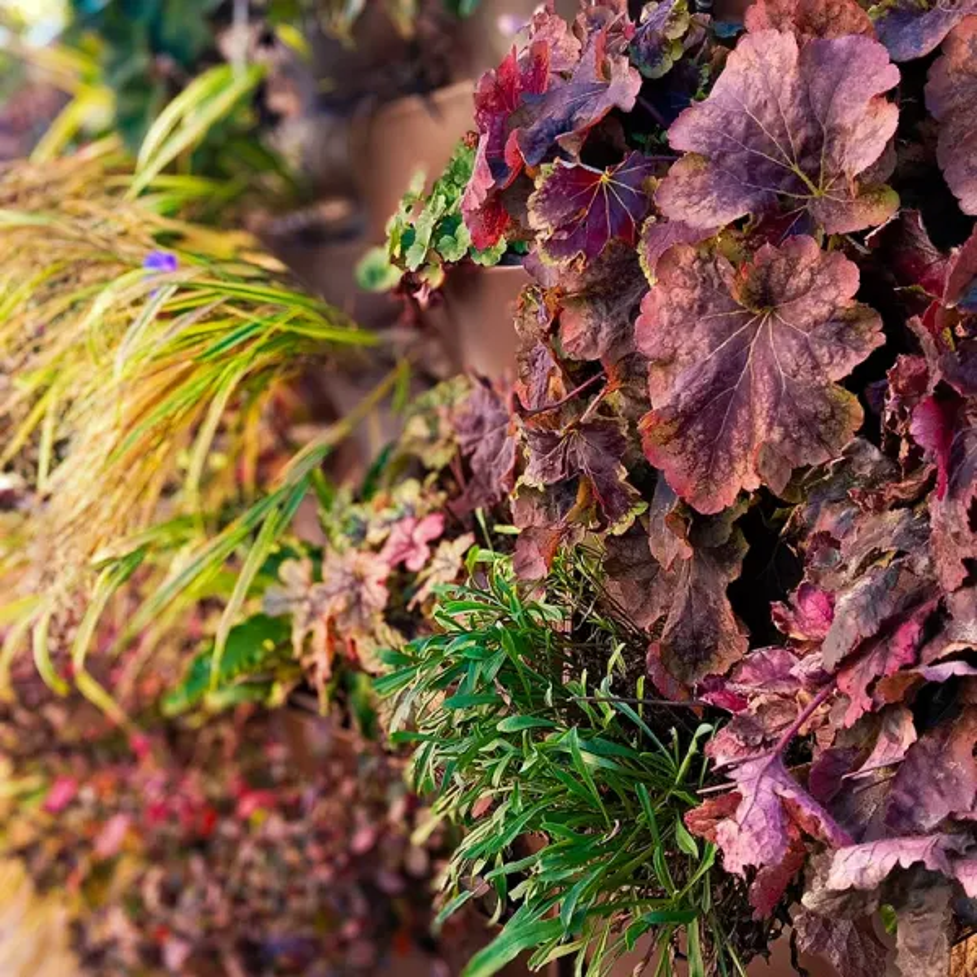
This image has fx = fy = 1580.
Input: How much more depth does pixel <429, 495> have than the plant stem located at <567, 396> in cm? Just the number.
Output: 16.3
Input: Of the two, the red-tinged leaf located at <749, 368> and pixel <427, 505>, which one is farther back?
Output: pixel <427, 505>
Input: The red-tinged leaf located at <749, 368> is how far from the plant stem located at <567, 396> in cm? Just the number.
Output: 8.6
Input: What's the z-distance of pixel <894, 308> from the camera in cm? Just the number.
Output: 58.2
